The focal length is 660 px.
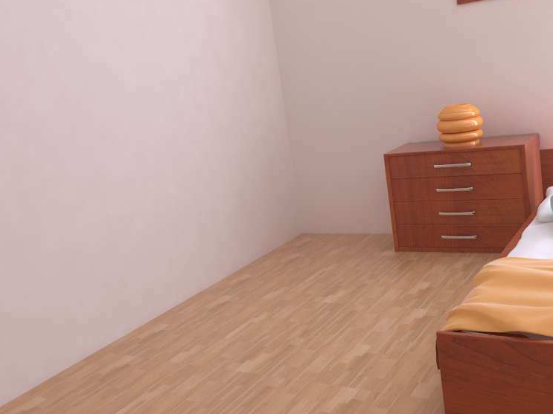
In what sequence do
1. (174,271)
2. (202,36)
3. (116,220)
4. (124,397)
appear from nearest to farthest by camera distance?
(124,397) < (116,220) < (174,271) < (202,36)

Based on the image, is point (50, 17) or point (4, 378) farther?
point (50, 17)

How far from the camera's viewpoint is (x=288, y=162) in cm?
483

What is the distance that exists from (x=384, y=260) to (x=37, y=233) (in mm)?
2052

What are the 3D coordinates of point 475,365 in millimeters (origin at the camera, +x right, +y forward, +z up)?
(627, 2124, -500)

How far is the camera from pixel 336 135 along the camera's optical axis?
4.64 metres

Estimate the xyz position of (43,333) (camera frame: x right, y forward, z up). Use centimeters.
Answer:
(-105, 294, -57)

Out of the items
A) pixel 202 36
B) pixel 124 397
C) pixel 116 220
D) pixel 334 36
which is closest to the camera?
pixel 124 397

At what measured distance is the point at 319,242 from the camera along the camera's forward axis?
15.2 feet

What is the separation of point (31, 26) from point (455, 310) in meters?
2.16

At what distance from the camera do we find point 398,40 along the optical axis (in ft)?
13.9

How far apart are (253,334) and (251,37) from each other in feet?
7.16

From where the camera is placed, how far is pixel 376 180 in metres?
4.57

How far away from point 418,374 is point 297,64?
2714 millimetres

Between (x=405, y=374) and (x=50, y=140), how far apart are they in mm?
1852

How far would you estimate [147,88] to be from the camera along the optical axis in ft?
11.7

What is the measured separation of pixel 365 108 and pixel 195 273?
1.63m

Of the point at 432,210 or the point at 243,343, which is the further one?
the point at 432,210

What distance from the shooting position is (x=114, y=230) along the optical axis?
333 cm

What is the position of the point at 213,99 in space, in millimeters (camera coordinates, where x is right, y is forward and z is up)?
(-392, 4061, 664)

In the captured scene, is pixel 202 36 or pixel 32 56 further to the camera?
pixel 202 36

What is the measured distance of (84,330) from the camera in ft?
10.3

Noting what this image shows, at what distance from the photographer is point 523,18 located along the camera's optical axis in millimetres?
3856
